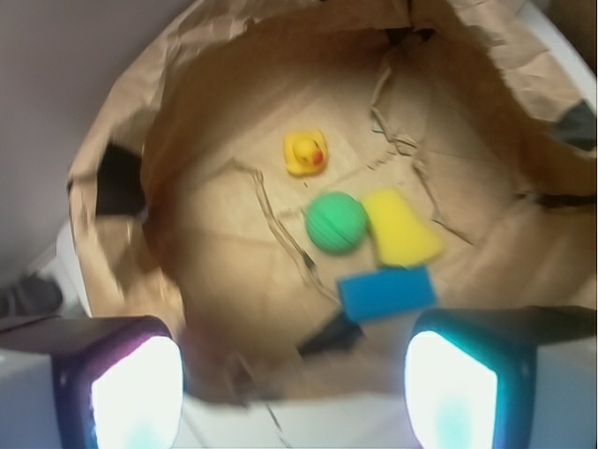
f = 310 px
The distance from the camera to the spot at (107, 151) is 15.2cm.
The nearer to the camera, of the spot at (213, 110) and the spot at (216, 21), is the spot at (216, 21).
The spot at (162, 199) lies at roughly 24.5cm from the camera.
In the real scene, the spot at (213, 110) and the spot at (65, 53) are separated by 10.0cm, point to point.
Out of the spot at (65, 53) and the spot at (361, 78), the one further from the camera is the spot at (361, 78).
